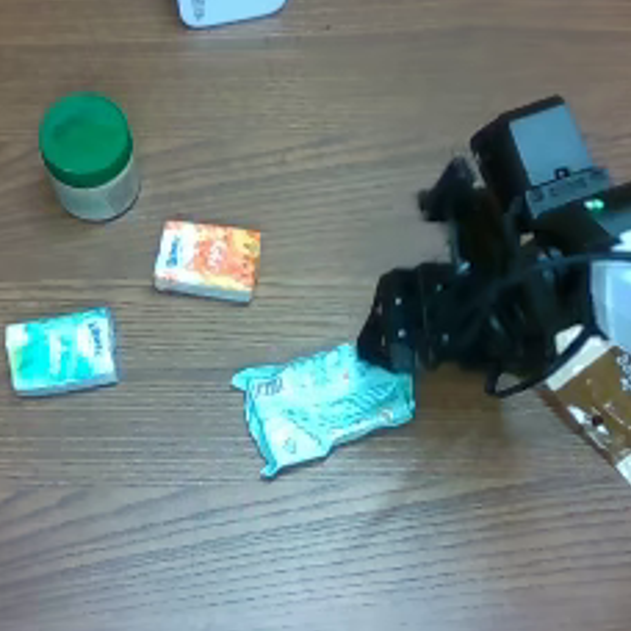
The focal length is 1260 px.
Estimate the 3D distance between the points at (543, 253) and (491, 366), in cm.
16.8
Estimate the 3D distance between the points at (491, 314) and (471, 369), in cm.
5.8
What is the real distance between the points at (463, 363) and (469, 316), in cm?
3.0
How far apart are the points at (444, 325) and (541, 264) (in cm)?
14.9
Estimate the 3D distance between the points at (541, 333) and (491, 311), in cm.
3.3
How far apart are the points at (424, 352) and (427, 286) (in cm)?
4.2
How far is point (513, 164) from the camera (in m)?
0.721
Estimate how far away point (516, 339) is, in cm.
76.2
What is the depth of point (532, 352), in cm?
81.0
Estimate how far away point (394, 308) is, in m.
0.798
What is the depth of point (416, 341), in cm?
79.8
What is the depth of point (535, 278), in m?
0.658
